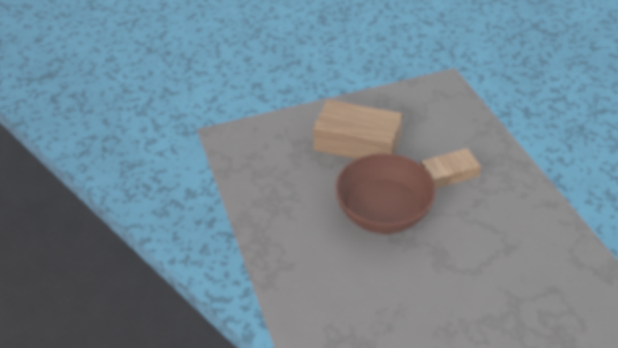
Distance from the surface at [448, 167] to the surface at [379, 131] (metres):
0.085
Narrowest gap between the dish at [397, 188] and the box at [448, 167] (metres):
0.010
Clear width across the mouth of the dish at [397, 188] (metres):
0.098
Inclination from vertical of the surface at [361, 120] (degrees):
90
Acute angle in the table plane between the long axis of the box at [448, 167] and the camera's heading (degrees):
72
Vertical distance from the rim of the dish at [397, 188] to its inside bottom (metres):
0.026
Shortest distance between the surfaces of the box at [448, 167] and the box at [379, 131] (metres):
0.033
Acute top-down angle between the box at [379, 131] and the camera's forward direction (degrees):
70
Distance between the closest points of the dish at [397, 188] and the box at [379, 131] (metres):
0.011
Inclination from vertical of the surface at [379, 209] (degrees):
90
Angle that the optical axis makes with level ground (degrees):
44
